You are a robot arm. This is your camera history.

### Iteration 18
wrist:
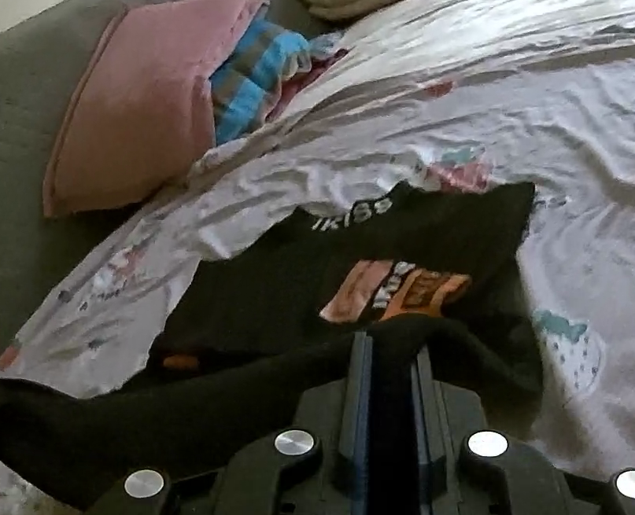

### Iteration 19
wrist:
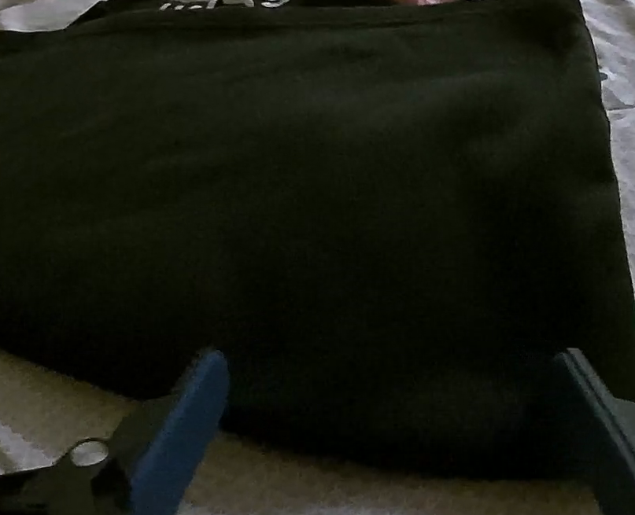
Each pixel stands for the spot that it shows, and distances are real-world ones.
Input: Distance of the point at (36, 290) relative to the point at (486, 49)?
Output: 20.4cm
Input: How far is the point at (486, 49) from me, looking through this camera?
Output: 18.8cm
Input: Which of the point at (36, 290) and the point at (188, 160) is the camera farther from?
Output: the point at (188, 160)
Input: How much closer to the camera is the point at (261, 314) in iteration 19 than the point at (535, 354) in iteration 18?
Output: 12.6cm
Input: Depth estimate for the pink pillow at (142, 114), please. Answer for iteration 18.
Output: 90.4cm
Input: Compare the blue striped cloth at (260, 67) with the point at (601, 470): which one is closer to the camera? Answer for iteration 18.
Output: the point at (601, 470)
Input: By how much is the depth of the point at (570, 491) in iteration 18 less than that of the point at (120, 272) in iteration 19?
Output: 8.1cm
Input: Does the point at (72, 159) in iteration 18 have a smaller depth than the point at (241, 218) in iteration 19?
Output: no
